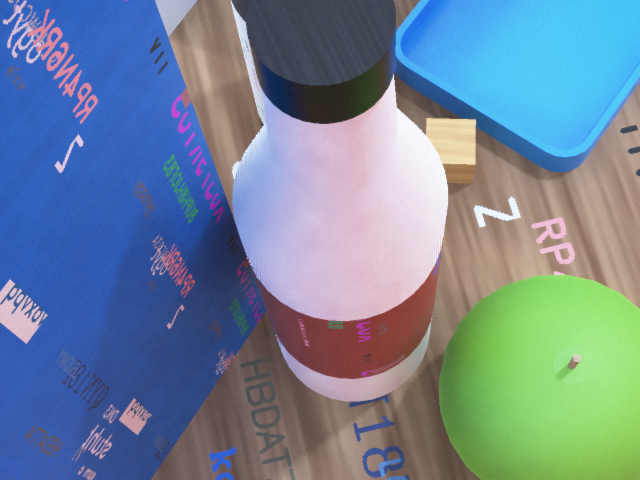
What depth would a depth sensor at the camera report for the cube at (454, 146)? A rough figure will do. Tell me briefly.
The camera is 0.44 m from the cube at (454, 146).
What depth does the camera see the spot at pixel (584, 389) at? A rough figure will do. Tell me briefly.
That's 0.35 m.
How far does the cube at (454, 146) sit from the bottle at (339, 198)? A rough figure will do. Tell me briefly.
About 0.18 m apart.
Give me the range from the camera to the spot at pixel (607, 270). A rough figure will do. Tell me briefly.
The spot at pixel (607, 270) sits about 0.44 m away.
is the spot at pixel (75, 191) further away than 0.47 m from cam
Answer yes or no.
No
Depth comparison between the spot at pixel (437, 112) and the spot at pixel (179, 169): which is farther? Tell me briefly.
The spot at pixel (437, 112) is the more distant one.
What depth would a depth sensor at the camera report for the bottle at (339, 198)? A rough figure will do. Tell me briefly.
Approximately 0.27 m.
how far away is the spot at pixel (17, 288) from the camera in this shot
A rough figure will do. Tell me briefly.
Maybe 0.24 m.
